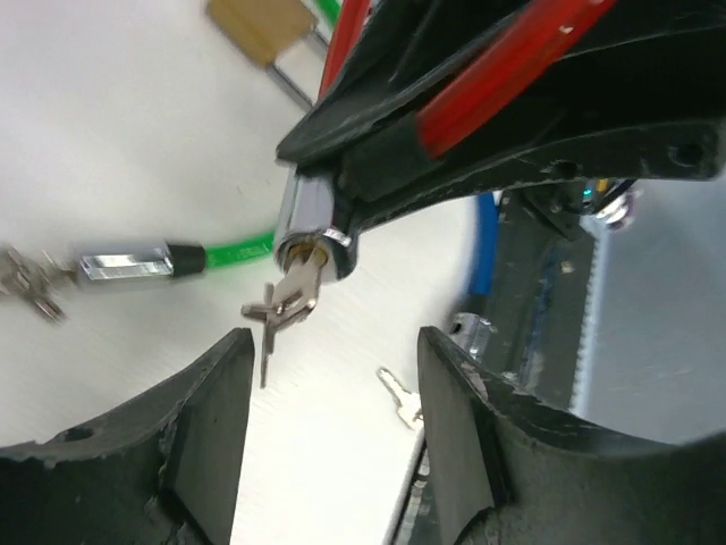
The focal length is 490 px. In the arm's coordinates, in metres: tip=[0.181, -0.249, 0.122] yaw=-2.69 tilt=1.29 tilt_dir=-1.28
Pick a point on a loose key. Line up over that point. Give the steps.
Loose key: at (401, 397)
Where the gripper would land: (221, 384)
Gap right in the picture ≈ 0.111 m
Gap up in the picture ≈ 0.000 m
Picture right, in the arm's axes = (cos(yaw), sin(yaw)) = (cos(-2.69), sin(-2.69)) = (-0.900, -0.436)
Picture up, in the arm's axes = (-sin(yaw), cos(yaw)) = (0.436, -0.900)
Move = gap right × picture right + gap up × picture up = 0.111 × (-0.900, -0.436) + 0.000 × (0.436, -0.900) = (-0.100, -0.048) m
Goal = tip + move = (0.181, -0.249) + (-0.100, -0.048) = (0.081, -0.297) m
Length of the move = √((-0.100)² + (-0.048)²) = 0.111 m
Lined up already (within 0.02 m)? 0.111 ≥ 0.02, so no
